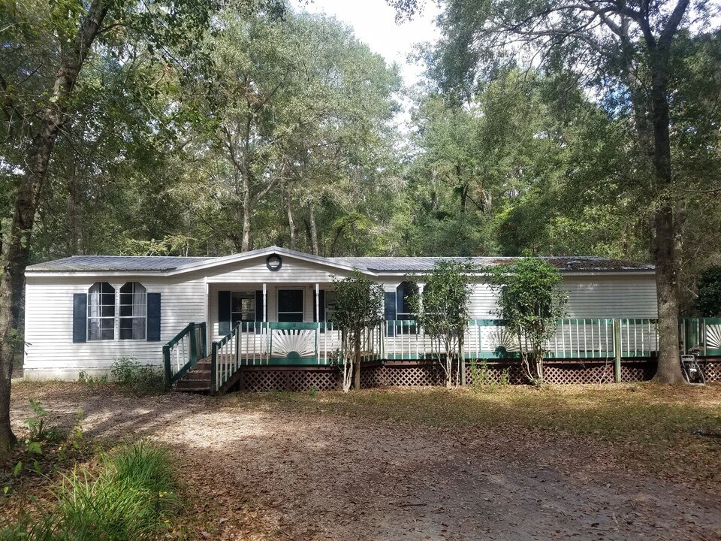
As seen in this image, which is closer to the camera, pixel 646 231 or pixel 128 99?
pixel 128 99

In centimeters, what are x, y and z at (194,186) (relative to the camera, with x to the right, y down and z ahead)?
(-750, -378, 2123)

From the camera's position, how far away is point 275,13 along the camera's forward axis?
9.37m

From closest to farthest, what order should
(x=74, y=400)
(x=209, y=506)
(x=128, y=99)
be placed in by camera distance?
1. (x=209, y=506)
2. (x=128, y=99)
3. (x=74, y=400)

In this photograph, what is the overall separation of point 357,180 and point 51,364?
18.4 meters

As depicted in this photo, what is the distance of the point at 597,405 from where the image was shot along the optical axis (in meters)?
9.44

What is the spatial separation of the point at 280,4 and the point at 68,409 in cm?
870

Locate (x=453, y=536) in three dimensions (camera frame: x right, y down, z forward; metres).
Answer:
(0.78, 2.25, 3.97)

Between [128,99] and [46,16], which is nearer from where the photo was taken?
[46,16]

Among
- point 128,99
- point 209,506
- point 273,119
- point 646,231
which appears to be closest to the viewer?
point 209,506

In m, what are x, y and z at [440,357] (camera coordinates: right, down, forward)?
(1.99, 2.16, 11.73)

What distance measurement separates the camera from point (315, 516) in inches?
171

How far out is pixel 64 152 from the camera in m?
9.69

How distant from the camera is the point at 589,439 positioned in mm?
6969

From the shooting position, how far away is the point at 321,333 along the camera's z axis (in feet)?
39.8

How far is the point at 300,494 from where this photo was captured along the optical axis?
15.8 ft

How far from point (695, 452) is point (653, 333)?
6.99 m

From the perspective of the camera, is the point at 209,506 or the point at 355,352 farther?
the point at 355,352

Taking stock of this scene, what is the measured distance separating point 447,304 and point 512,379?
9.12 feet

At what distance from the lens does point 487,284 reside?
13031mm

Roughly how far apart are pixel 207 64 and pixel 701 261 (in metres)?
16.4

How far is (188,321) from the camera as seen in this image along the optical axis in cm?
1309

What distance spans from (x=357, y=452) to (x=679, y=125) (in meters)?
11.1
